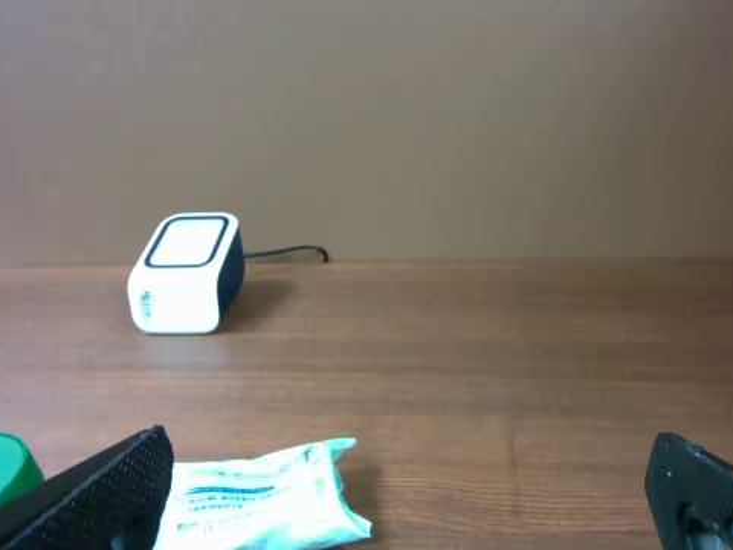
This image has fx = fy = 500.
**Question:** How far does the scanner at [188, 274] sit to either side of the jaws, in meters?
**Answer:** left by 0.214

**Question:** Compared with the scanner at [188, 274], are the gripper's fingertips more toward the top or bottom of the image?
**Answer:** bottom

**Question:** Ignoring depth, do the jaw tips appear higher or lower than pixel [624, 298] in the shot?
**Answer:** lower

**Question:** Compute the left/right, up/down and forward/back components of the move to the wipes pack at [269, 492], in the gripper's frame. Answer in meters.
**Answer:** left by 0.080, down by 0.158, forward by 0.130

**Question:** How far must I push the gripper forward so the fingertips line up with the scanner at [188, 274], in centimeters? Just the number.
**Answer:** 35.6

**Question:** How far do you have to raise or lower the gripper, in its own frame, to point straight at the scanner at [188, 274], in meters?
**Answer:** down by 0.126

